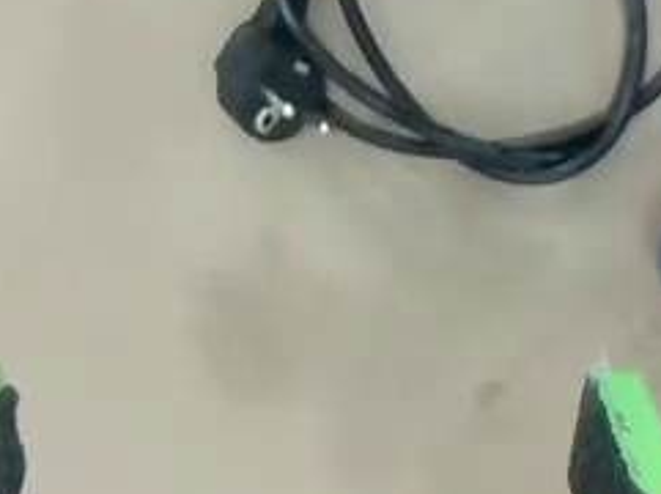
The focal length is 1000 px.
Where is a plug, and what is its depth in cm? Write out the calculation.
Pixel: (267, 80)
Edges: (231, 34), (299, 130)
Span in the image = √((299 − 231)² + (130 − 34)²) = 118 px
True span ≈ 4.3 cm
Depth = focal length × true span / span in the image = 1000 × 4.3 / 118 = 36.4 cm
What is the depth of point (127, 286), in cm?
38.1
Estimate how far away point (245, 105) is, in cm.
35.3
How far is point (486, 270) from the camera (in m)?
0.377
